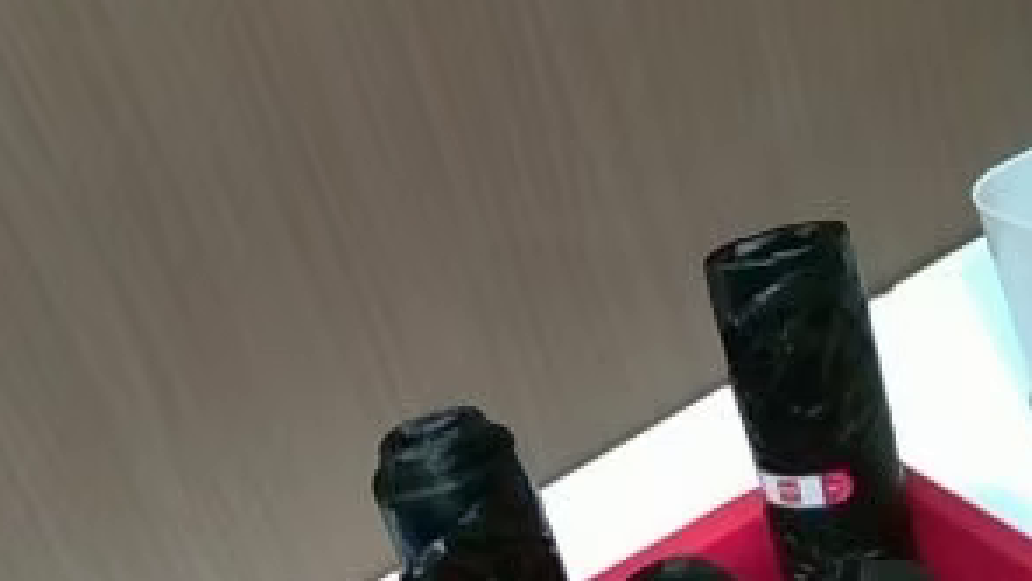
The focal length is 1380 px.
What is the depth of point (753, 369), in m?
0.41
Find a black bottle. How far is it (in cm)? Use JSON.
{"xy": [781, 285], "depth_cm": 40.7}
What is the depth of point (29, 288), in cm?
52.7
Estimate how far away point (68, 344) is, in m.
0.54
